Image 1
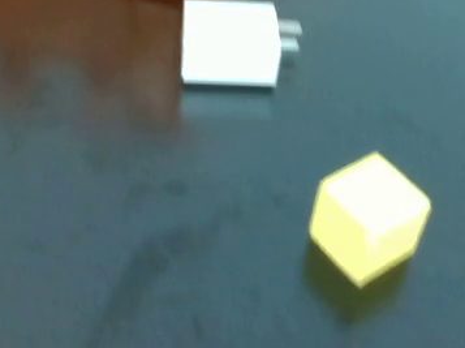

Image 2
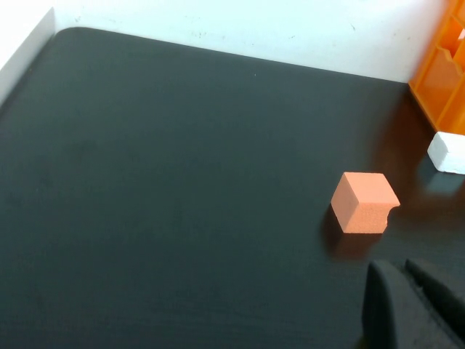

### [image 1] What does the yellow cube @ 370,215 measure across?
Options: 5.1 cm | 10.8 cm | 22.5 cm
5.1 cm

